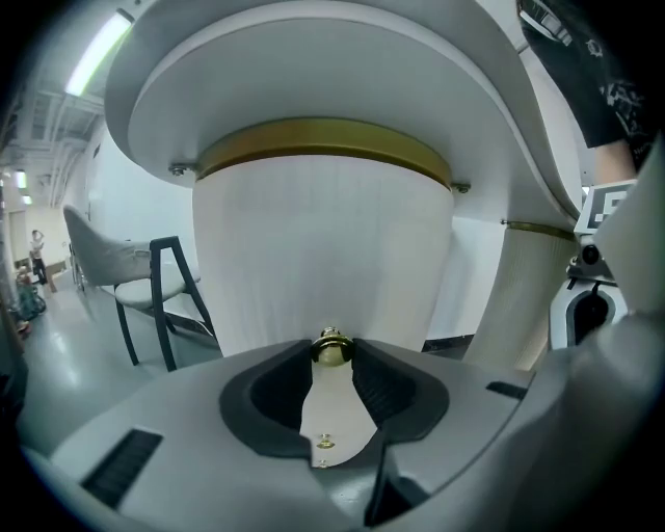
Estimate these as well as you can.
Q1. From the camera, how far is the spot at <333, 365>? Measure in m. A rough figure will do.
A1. It's 0.10 metres away.

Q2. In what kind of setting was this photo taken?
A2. An indoor room with fluorescent lighting

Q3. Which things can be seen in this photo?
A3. A gripper holding a gold knob, a round white table, a chair, part of a person's arm and some robotic equipment are in view.

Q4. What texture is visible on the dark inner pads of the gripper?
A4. Fine ridges

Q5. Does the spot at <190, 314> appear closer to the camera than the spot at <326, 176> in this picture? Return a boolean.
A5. false

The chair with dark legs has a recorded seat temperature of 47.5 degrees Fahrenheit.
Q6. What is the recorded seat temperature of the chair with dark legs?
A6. 47.5 degrees Fahrenheit

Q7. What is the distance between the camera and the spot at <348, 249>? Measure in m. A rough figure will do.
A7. 0.10 metres or so.

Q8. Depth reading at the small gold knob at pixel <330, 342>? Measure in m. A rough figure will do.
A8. It's 0.10 metres away.

